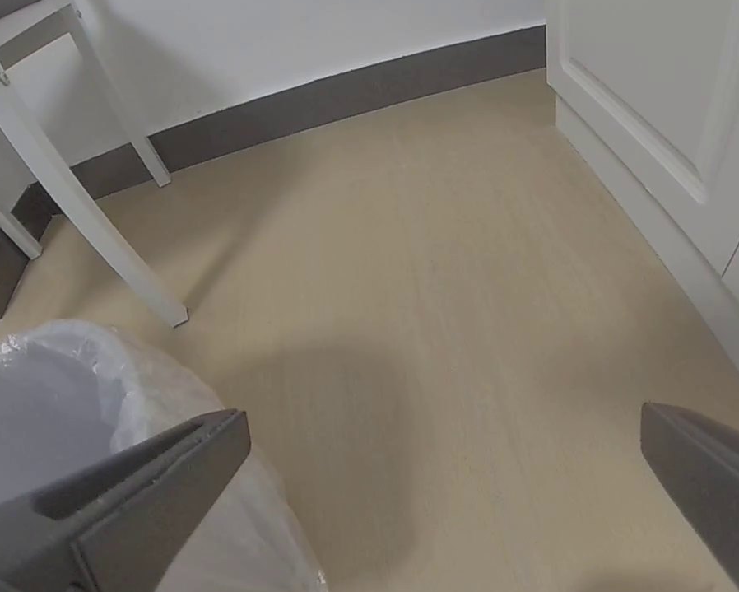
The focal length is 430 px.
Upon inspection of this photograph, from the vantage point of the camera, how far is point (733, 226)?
0.882 feet

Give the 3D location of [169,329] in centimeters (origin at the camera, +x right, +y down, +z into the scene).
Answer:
(-27.4, 5.3, 57.5)

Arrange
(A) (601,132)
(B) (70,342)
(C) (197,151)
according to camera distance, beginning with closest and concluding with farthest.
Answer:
(B) (70,342), (A) (601,132), (C) (197,151)

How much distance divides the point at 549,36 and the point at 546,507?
0.570 meters

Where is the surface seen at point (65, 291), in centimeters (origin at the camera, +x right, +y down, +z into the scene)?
(-53.9, 1.5, 68.8)

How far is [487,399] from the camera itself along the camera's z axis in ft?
1.369

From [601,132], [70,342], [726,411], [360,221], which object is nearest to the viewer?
[70,342]

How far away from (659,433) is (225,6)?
78.8 cm

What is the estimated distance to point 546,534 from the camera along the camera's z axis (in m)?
0.333

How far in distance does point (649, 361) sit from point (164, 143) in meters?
0.879

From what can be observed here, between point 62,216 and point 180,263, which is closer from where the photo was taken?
point 180,263

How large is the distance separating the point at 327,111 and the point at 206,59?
24.8 centimetres

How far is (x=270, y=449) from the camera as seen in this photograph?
0.450 m

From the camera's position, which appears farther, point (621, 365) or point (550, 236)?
point (550, 236)

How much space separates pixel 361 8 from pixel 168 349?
615 mm

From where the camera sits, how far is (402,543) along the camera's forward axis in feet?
1.201

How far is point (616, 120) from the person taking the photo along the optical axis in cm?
39.6

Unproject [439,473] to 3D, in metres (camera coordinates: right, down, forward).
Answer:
(0.061, 0.167, 0.392)

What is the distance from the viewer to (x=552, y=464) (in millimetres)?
364

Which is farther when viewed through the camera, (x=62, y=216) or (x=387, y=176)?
(x=62, y=216)

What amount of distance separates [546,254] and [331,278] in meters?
0.275

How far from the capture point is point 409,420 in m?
0.429

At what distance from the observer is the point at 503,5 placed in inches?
24.93
